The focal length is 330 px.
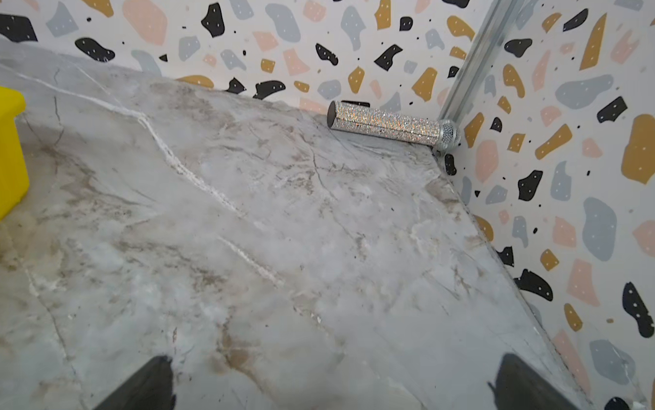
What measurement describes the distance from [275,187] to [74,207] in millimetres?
171

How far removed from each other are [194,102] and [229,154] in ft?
0.376

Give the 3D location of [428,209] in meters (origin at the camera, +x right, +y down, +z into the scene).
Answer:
(0.125, 0.004, 0.404)

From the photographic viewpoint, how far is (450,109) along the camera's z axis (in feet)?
1.856

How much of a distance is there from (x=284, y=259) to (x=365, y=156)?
21.9cm

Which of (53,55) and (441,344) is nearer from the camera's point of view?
(441,344)

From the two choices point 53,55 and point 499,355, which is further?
point 53,55

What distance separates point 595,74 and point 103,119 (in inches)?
21.44

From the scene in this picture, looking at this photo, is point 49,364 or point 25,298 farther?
point 25,298

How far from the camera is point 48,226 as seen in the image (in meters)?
0.248

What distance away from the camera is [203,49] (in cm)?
48.1

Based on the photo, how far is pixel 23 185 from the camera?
0.828 feet

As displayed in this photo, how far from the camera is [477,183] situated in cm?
51.5

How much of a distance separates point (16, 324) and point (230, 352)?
12.1cm

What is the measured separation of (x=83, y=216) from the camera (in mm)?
263

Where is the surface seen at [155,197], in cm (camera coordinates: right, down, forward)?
(-15.2, -0.7, 29.7)

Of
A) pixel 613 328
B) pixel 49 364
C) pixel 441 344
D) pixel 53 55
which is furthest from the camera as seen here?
pixel 53 55

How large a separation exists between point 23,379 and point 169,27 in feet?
1.416

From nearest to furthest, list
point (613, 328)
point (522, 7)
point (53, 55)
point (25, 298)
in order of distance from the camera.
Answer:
1. point (25, 298)
2. point (613, 328)
3. point (53, 55)
4. point (522, 7)

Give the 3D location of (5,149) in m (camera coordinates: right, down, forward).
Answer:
(-0.216, -0.036, 0.224)

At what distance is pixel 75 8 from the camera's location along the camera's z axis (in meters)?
0.436

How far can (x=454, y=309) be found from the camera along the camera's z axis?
0.300 meters

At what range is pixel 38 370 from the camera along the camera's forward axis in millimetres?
186
